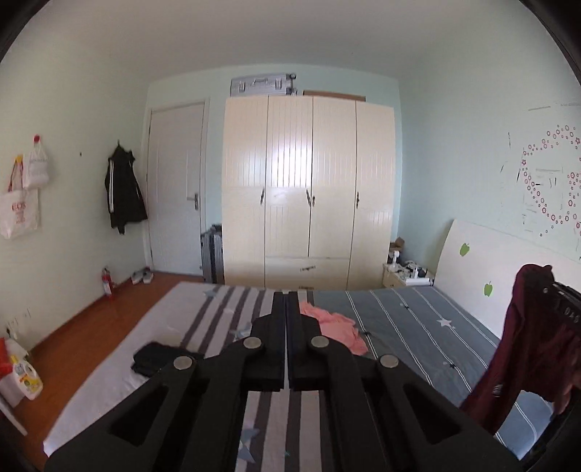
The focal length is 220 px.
the spot at (223, 110) distance from viewpoint - 2.23 m
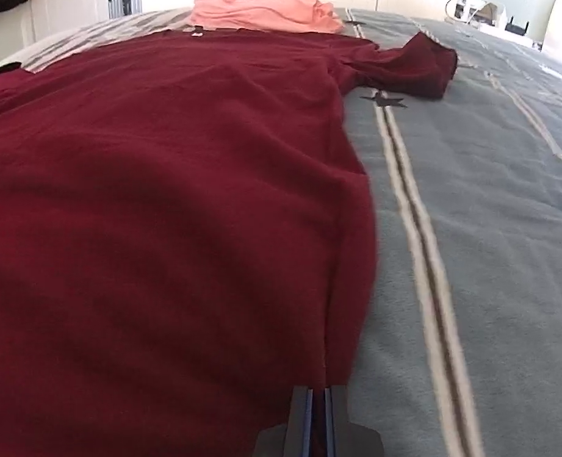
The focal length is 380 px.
the spot at (166, 39) distance from viewpoint - 0.56 m
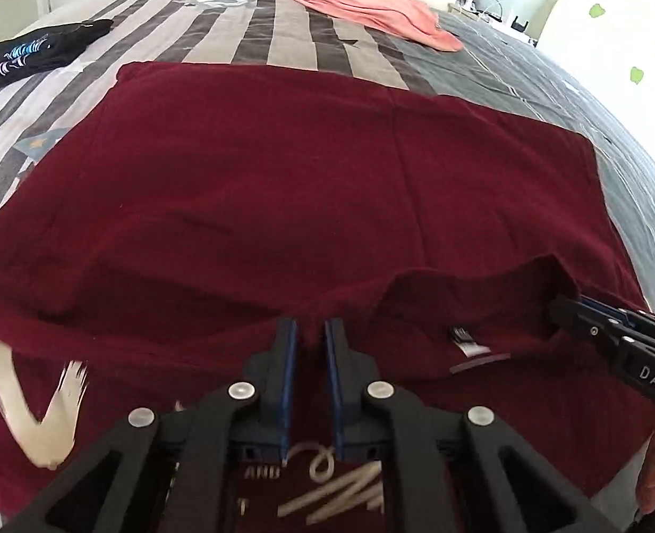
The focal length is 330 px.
the spot at (400, 221) distance from viewpoint - 0.20 m
